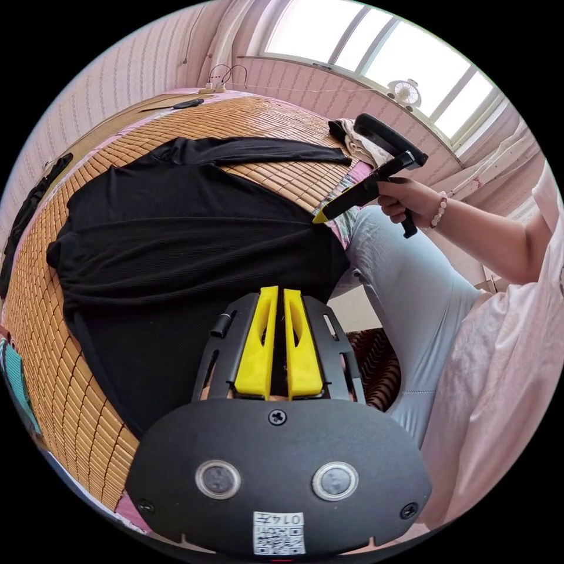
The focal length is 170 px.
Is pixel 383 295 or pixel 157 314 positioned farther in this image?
pixel 383 295

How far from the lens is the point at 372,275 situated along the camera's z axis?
30.4 cm

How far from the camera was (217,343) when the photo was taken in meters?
0.076

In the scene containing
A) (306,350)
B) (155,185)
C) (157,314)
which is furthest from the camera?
(155,185)

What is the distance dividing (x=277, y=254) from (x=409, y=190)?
20.2 cm

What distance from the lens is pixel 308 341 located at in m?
0.081

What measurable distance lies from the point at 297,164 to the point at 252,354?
0.433 metres

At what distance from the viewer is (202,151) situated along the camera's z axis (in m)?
0.277

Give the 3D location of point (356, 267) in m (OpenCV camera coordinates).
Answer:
(0.161, -0.046, 0.346)

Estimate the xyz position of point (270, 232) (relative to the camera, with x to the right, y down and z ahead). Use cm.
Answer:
(-2.1, -8.1, 23.8)

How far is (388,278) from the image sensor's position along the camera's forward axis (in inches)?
10.58

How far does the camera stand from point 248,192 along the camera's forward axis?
0.857ft

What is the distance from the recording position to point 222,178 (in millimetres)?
252

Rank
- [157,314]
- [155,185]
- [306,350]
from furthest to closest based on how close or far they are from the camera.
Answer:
[155,185]
[157,314]
[306,350]

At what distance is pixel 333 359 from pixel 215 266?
181mm

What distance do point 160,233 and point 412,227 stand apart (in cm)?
37.3

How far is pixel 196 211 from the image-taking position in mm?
222

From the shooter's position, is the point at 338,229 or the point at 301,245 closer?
the point at 301,245

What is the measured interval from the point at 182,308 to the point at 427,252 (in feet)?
1.278

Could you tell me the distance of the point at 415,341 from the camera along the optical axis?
19.6 cm

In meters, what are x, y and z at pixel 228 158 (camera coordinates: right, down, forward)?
(-0.119, -0.276, 0.277)

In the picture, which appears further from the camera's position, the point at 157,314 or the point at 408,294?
the point at 408,294

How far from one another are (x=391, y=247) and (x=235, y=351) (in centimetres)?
32.2
